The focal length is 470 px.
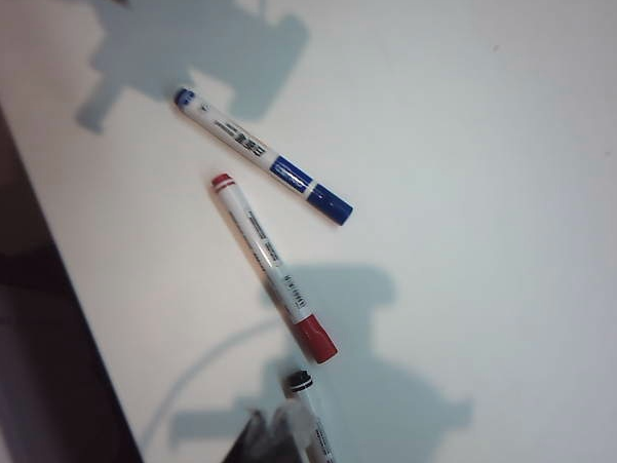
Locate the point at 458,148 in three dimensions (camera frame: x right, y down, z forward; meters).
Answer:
(0.111, -0.062, 0.345)

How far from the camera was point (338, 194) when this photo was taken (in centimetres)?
33.4

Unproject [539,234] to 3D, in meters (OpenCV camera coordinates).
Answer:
(0.170, 0.002, 0.343)

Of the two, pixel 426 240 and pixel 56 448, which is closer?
pixel 426 240

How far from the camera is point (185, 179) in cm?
32.7

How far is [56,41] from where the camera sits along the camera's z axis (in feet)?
1.078

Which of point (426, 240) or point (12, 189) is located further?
point (12, 189)

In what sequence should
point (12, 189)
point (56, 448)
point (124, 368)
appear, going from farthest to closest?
point (12, 189), point (56, 448), point (124, 368)

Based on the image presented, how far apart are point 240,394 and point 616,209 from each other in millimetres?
306

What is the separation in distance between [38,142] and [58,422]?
46.4 centimetres

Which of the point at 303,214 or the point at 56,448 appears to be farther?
the point at 56,448

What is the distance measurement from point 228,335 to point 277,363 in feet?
0.128

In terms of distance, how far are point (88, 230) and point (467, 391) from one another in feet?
0.930

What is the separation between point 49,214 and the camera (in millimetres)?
317

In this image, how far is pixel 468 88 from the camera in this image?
0.349 m

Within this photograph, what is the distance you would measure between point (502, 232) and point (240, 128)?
0.666ft

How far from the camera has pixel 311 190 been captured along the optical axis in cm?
32.1

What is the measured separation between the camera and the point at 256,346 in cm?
31.9

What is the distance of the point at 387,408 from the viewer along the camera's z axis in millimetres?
322

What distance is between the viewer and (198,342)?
31.7cm

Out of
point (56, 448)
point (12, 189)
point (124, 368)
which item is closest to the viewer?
point (124, 368)

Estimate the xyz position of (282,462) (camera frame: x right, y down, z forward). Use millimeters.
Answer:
(-4, 39, 80)

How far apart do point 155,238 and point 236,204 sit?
0.061 m
